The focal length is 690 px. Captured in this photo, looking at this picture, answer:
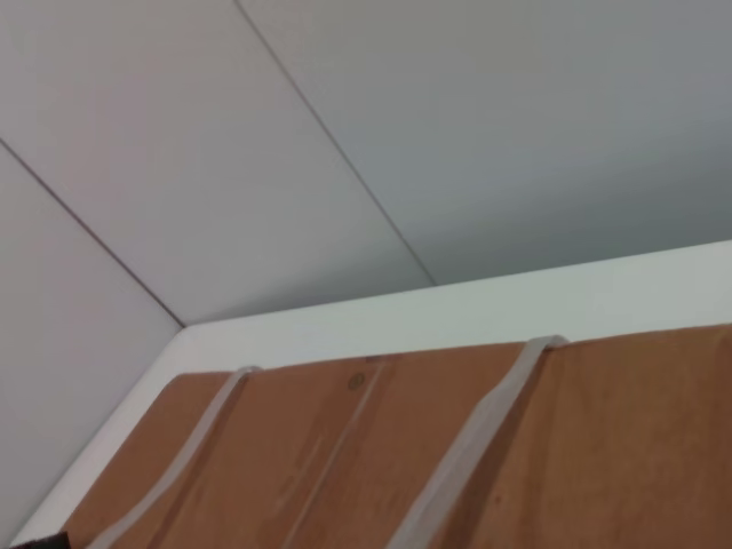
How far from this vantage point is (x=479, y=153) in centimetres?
59.9

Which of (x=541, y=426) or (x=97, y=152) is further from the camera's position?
(x=97, y=152)

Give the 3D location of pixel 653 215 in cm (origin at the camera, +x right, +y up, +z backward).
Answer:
(22.6, 4.9, -56.4)

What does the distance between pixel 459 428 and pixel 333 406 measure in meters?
0.090

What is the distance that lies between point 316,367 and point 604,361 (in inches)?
7.09

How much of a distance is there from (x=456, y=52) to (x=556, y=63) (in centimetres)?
7.7

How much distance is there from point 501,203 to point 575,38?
172 mm

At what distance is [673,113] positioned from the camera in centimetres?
49.7

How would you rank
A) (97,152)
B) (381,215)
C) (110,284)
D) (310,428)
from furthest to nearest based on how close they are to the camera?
(110,284), (97,152), (381,215), (310,428)

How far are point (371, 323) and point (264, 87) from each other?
9.95 inches

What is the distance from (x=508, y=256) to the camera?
668 mm

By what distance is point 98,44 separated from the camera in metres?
0.710

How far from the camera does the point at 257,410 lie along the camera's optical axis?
0.408 meters

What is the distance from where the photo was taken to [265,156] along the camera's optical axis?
2.367ft

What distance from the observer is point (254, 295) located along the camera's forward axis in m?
0.909

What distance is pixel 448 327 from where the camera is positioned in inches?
24.14

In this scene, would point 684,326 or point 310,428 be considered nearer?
point 310,428

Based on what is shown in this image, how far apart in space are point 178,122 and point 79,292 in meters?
0.336

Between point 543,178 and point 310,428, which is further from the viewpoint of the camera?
point 543,178

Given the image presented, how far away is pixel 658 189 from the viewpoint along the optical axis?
54.5cm

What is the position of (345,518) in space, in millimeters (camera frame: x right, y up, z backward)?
(-12, -103, -296)

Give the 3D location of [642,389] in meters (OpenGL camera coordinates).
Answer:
(0.095, -0.040, -0.248)

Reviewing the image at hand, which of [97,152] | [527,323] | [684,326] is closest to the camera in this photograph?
[684,326]
